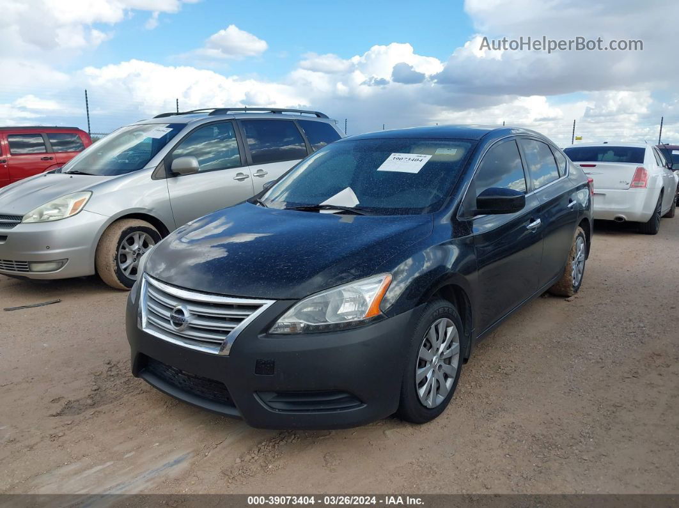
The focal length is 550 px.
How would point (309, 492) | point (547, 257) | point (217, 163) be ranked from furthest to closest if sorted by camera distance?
point (217, 163)
point (547, 257)
point (309, 492)

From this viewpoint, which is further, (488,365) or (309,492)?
(488,365)

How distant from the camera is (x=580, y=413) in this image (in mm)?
3238

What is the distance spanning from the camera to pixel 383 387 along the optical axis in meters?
2.69

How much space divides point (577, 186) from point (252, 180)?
3.66m

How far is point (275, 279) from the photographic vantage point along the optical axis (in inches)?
105

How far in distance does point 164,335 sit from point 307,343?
81 cm

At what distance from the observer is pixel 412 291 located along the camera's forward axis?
2795 mm

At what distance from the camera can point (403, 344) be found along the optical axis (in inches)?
107

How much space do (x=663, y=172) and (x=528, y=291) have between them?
6.97 meters

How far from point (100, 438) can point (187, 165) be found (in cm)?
336

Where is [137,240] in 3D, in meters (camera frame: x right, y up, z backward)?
(-2.13, 0.14, -5.82)

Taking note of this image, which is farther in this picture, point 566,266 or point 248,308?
point 566,266

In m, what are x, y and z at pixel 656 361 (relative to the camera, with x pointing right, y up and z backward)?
(2.28, -0.77, -3.97)

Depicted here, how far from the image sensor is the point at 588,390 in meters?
3.53

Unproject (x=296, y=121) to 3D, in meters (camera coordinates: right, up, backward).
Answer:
(-0.58, 1.82, -7.56)

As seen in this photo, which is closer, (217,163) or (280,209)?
(280,209)

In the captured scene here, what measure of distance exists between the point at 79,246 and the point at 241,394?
3530 millimetres

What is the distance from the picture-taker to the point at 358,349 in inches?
102

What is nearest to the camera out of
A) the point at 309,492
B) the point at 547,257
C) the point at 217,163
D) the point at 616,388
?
the point at 309,492

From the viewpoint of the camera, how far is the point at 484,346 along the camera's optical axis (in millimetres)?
4277

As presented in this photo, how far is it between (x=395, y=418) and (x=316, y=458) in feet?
1.82

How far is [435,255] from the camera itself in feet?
9.91
